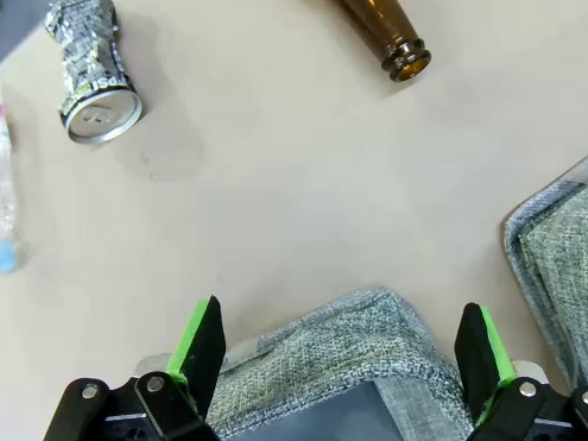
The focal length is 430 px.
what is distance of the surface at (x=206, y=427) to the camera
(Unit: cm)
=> Close to 8.2 centimeters.
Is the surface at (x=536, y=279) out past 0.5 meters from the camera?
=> no
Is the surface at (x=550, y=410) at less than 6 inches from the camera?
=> yes
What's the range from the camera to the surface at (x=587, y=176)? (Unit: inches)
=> It's 8.3 inches away.
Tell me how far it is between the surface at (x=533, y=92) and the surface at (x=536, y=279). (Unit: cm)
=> 11.1 centimeters or so.
